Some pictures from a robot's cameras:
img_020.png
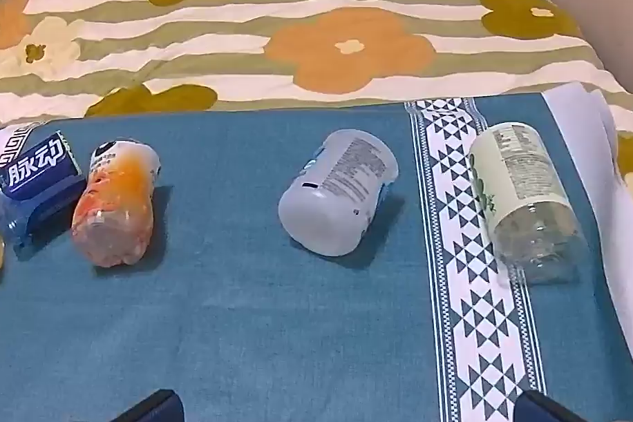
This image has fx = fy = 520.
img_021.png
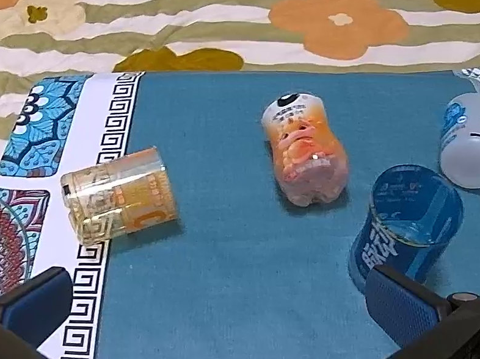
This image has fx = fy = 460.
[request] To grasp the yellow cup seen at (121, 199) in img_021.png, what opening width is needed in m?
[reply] 0.077 m.
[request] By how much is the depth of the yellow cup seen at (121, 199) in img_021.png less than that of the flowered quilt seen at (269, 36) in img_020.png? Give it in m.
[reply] 0.531 m.
